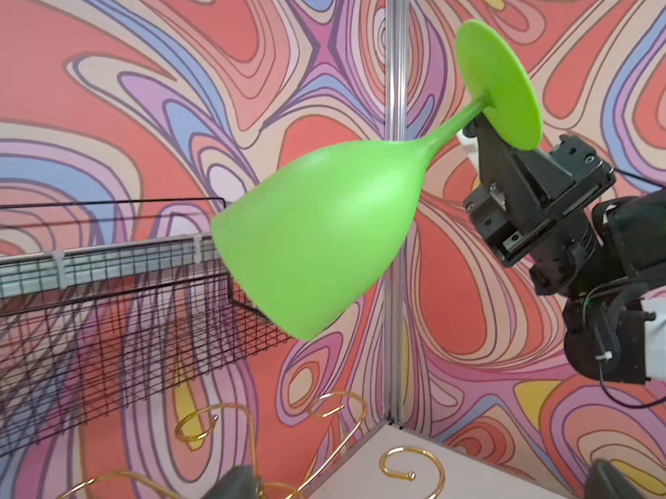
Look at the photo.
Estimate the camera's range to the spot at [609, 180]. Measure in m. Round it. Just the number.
0.25
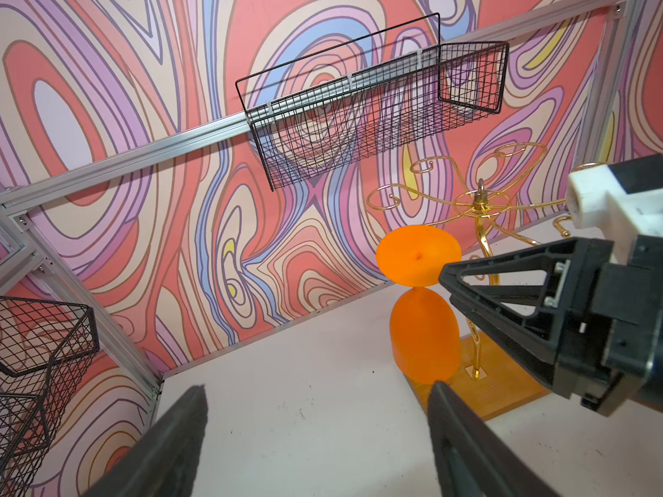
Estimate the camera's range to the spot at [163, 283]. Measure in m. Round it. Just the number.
0.58
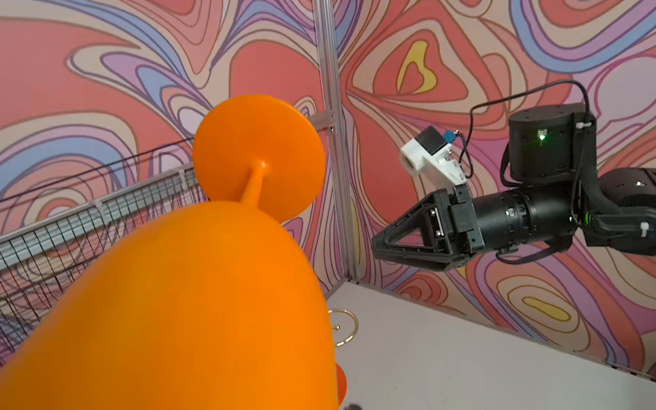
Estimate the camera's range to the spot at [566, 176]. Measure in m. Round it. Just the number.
0.36
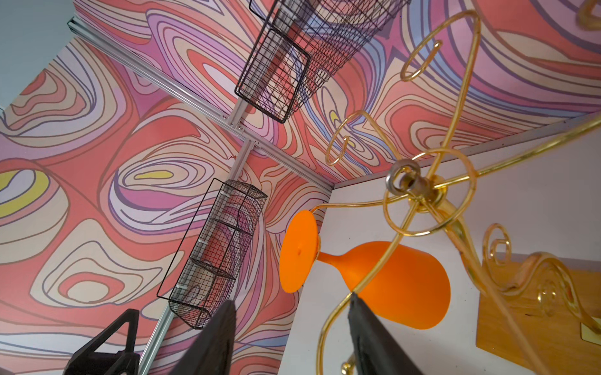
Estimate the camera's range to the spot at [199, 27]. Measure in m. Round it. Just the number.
0.49
